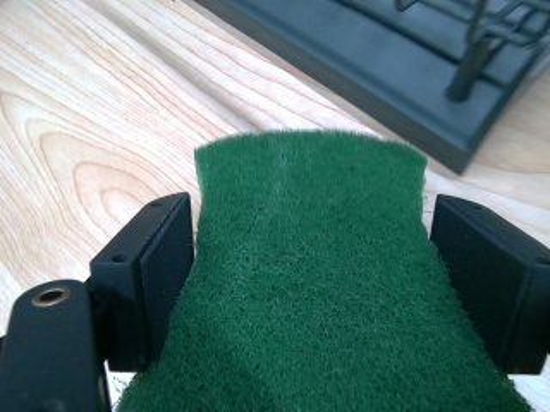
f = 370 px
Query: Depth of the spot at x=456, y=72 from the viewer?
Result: around 14.1 cm
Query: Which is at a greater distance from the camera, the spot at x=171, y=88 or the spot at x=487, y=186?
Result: the spot at x=171, y=88
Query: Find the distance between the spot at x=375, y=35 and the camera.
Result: around 16.7 cm
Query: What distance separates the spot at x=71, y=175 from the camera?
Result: around 16.9 cm
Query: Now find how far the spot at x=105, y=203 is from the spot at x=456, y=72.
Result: around 15.1 cm
